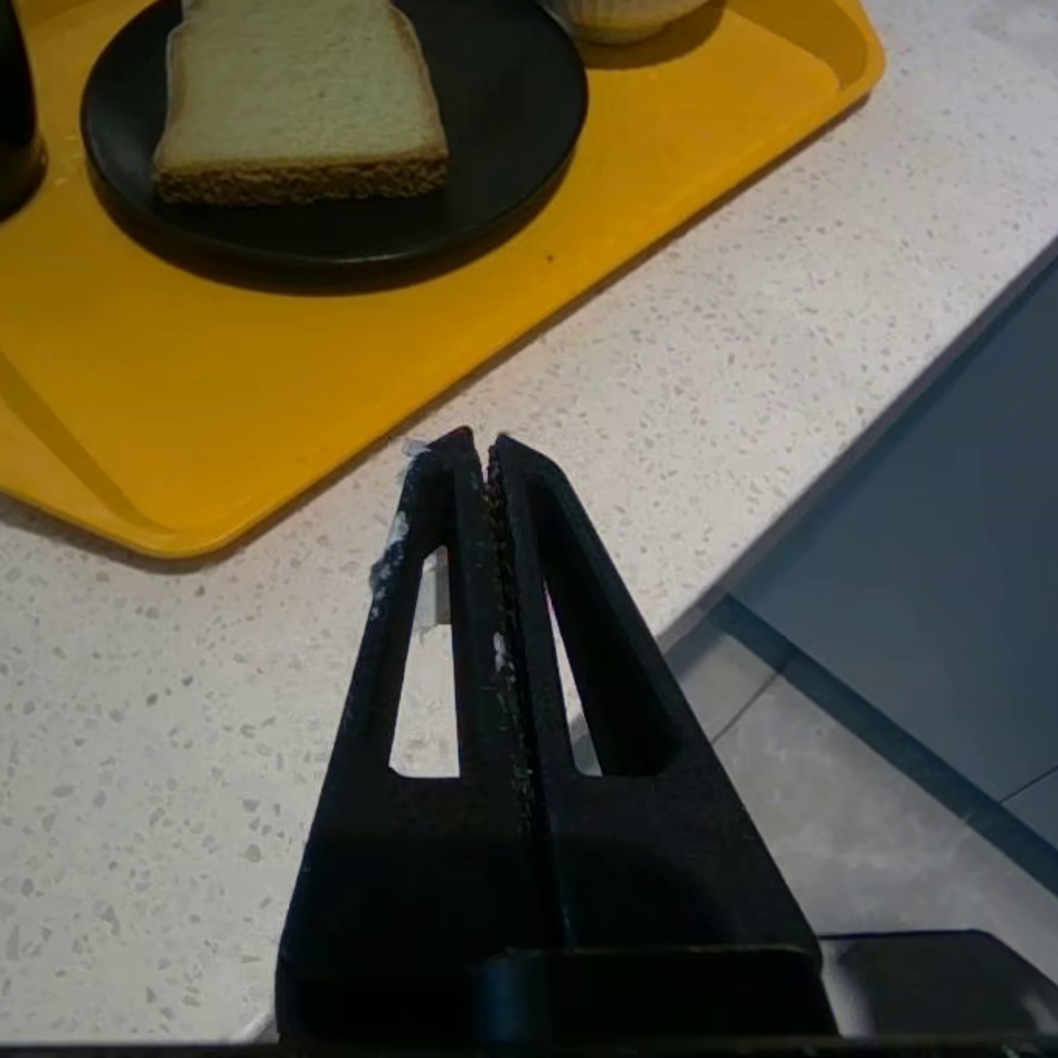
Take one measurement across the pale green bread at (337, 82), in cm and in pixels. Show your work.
Physical size ≈ 10.2 cm
Opposite edges: (169, 88), (429, 80)
Apparent size = √((429 − 169)² + (88 − 80)²) = 260 px
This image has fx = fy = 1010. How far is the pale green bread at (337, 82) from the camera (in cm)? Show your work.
Depth = focal length × physical size / apparent size = 1010 × 10.2 / 260 = 39.6 cm
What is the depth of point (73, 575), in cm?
30.4
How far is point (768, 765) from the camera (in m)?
1.12
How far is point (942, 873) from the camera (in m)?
1.06
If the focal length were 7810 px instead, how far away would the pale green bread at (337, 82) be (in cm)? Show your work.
Depth = focal length × physical size / apparent size = 7810 × 10.2 / 260 = 306.4 cm
